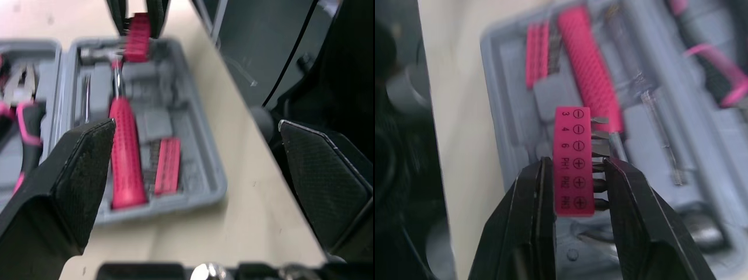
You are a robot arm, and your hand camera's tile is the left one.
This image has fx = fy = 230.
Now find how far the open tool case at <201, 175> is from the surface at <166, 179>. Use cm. 3.1 cm.
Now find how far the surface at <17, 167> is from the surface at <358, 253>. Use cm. 21.3 cm.
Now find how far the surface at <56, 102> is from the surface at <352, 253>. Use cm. 22.2 cm.
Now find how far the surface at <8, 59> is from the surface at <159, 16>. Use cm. 16.5 cm.
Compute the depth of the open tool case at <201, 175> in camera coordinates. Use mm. 190 mm.
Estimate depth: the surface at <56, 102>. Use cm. 20.0 cm.
